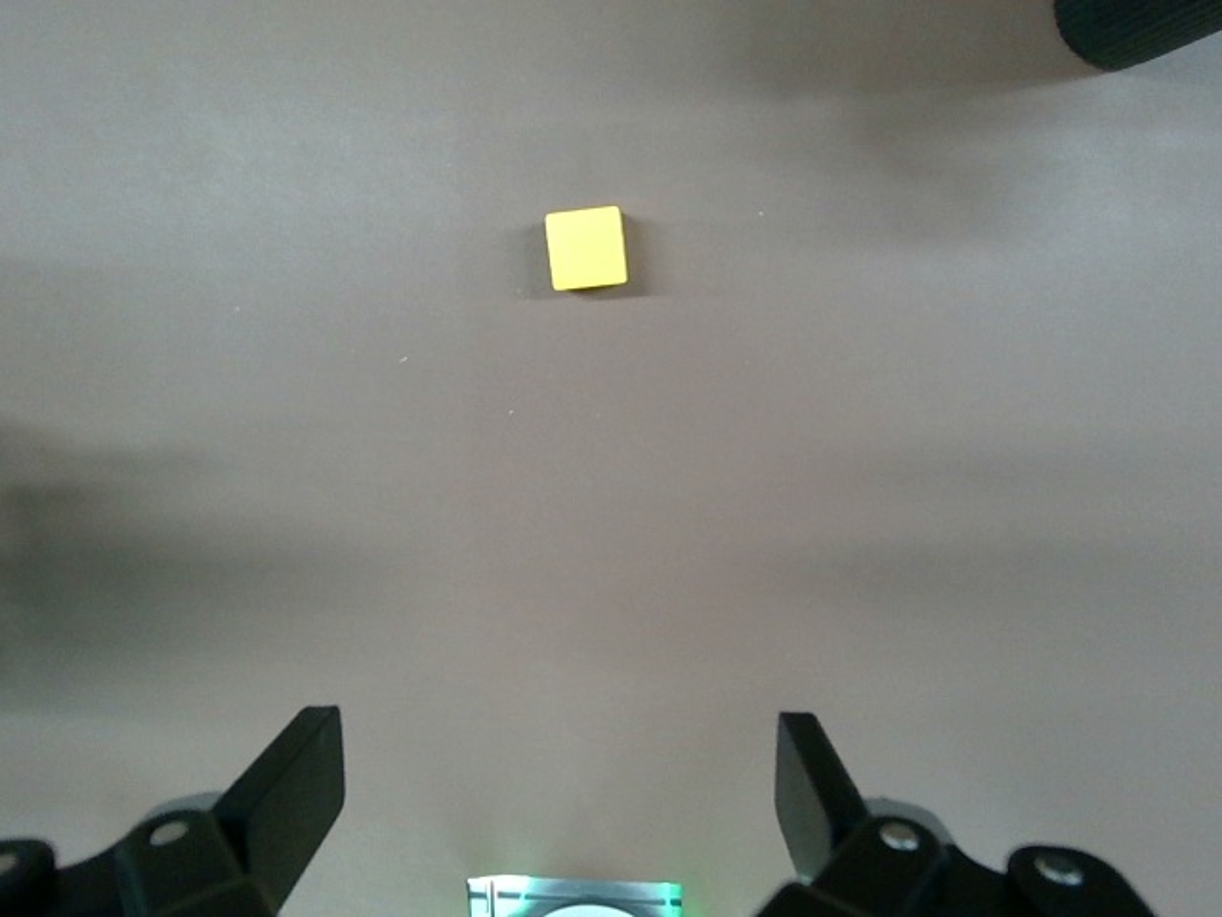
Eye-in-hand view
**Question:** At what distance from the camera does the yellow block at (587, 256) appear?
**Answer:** 0.491 m.

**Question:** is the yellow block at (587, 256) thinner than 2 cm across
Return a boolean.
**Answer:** False

